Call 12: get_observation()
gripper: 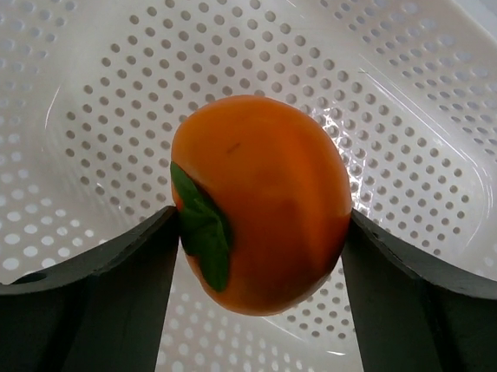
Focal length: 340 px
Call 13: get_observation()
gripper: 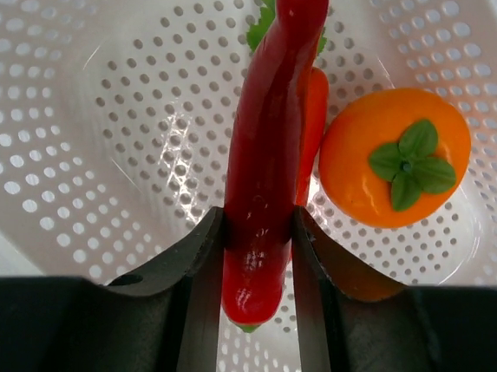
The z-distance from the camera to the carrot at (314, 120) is 8 inches.
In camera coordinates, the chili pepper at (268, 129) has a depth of 5 inches.
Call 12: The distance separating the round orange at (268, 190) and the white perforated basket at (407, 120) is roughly 6 inches.
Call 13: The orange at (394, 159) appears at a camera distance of 7 inches.
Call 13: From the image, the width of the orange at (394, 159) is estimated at 3 inches.
